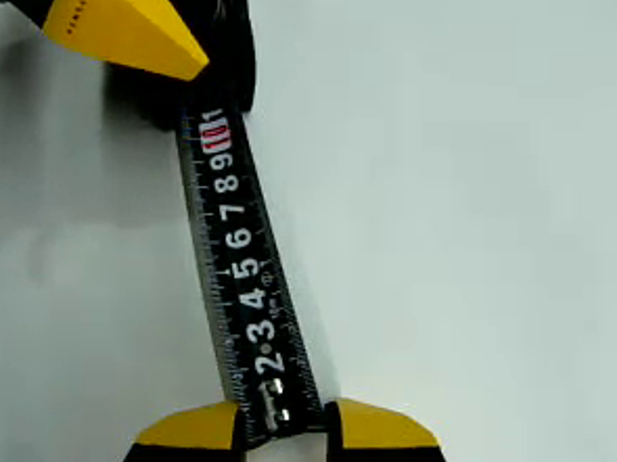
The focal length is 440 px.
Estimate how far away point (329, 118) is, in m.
0.173
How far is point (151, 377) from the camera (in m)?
0.132
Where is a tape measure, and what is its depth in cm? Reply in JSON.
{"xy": [252, 318], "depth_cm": 11.5}
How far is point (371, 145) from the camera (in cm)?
16.7
